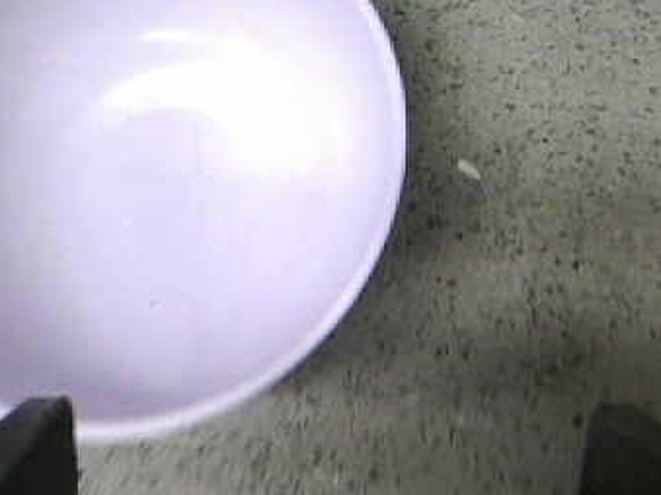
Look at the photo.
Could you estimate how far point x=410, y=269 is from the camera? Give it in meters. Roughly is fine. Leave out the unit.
0.27
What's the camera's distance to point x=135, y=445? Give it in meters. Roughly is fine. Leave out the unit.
0.27
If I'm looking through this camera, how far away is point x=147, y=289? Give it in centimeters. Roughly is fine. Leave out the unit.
27
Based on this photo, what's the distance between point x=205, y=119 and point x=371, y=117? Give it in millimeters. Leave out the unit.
62
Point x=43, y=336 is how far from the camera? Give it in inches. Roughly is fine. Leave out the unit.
10
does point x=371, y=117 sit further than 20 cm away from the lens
Yes.
